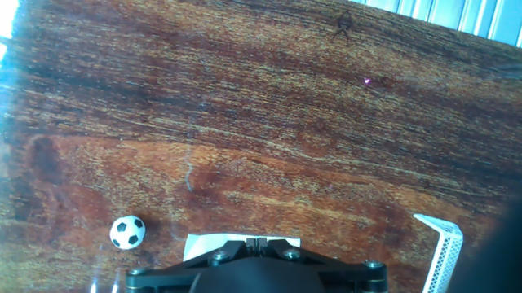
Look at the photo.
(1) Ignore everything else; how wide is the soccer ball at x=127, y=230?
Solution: Approximately 33 mm.
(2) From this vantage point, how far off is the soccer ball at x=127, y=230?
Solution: Approximately 385 mm.
